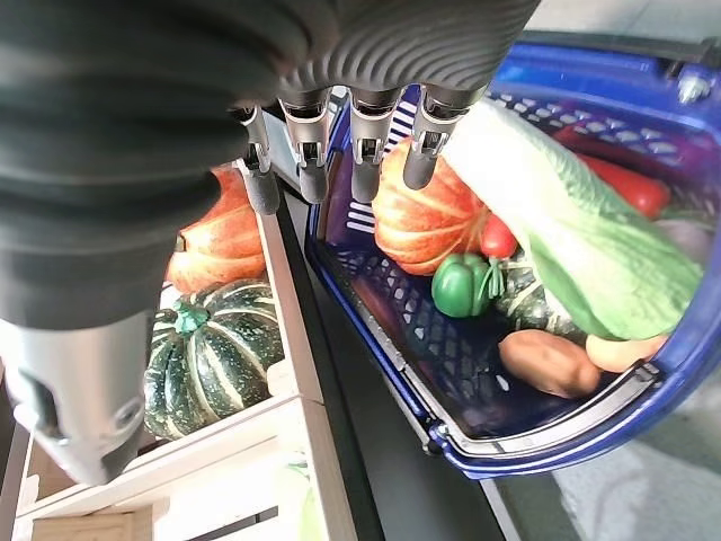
Depth ordering question: point 311,113 in front of point 110,245 relative to the camera?
A. No
B. Yes
Answer: A
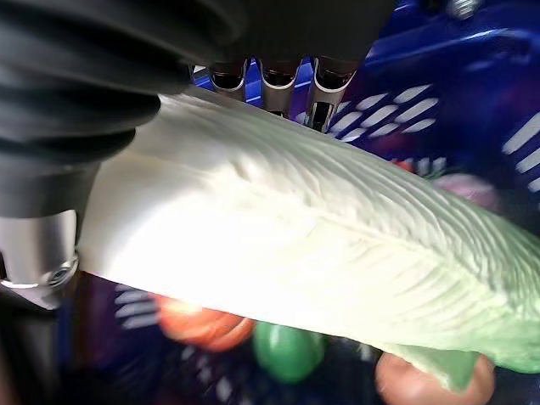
Depth ordering question: point 261,313 in front of point 29,98 relative to the camera?
A. No
B. Yes
Answer: A
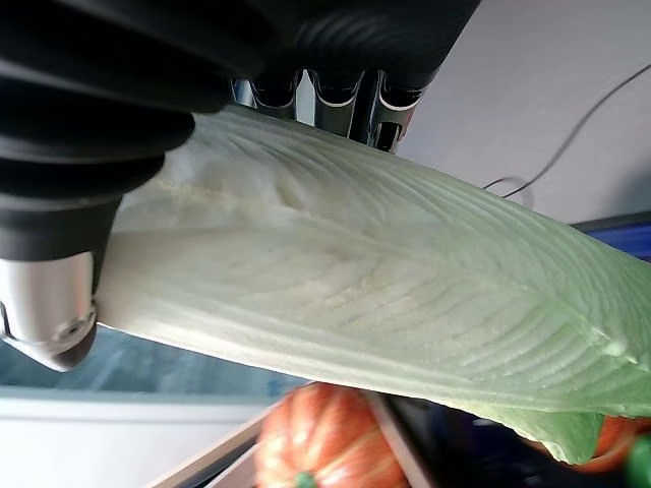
Depth ordering question: point 578,451 in front of point 108,229 relative to the camera?
A. No
B. Yes
Answer: A
